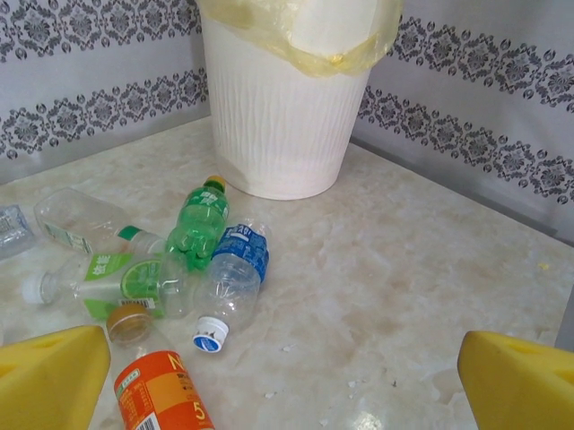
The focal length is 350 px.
Q: Work out how far point (382, 348) is from the camera's viewpoint. (Unit: inches)
A: 14.9 inches.
Q: Work out how far point (439, 184) is from the camera's viewpoint. (Unit: inches)
A: 25.1 inches.
Q: Work out how far point (438, 290) is from the camera's viewpoint. (Unit: inches)
A: 17.6 inches.
Q: Work out how far point (312, 64) is from the camera's viewpoint. (Unit: inches)
A: 15.6 inches.
Q: Work out how far point (268, 80) is from the camera's viewpoint. (Unit: inches)
A: 16.7 inches.
Q: Work out how far point (343, 62) is from the camera's viewpoint. (Unit: inches)
A: 16.2 inches.
Q: How far is point (430, 18) from where the picture was taken (inches)?
A: 22.5 inches.
